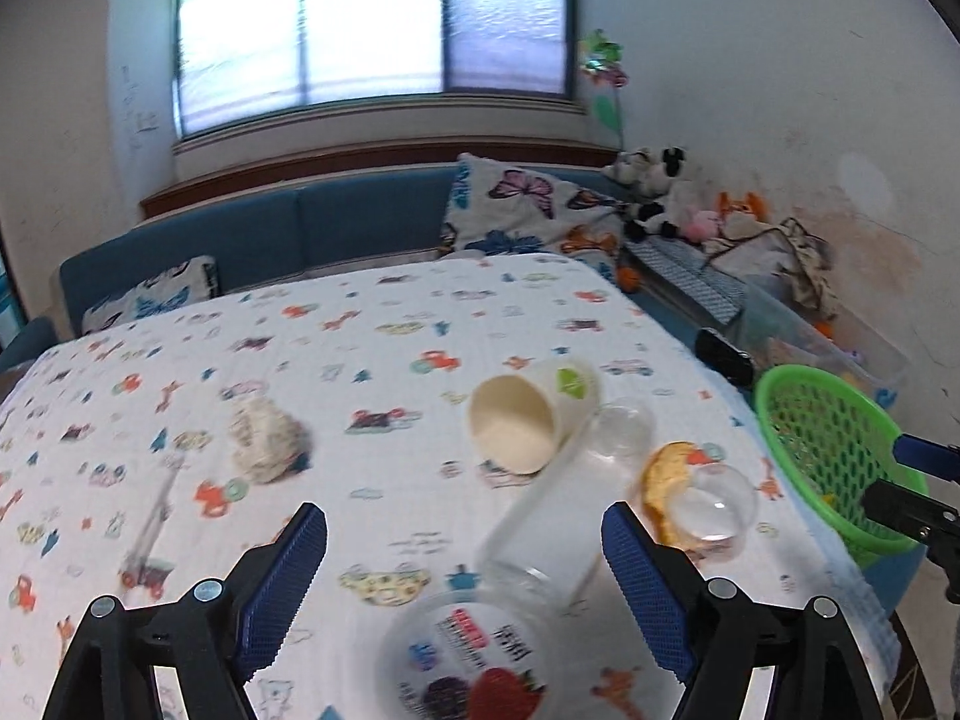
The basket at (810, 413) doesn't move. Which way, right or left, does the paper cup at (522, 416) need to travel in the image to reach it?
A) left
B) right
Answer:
B) right
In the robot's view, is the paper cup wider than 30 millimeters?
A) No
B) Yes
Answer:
B) Yes
